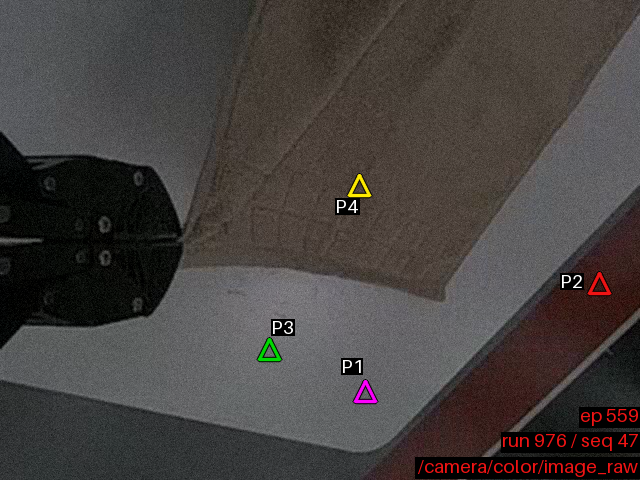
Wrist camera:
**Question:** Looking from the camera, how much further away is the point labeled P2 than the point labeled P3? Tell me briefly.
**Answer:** The gap is 173.7cm.

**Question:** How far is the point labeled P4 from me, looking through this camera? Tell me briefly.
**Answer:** I'd say 33.8cm.

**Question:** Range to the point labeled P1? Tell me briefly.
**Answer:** The camera is 47.9cm from the point labeled P1.

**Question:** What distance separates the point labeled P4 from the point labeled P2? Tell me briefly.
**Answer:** That's roughly 226.6cm.

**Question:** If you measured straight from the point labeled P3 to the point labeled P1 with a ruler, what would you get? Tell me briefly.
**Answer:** Looks like 14.5cm.

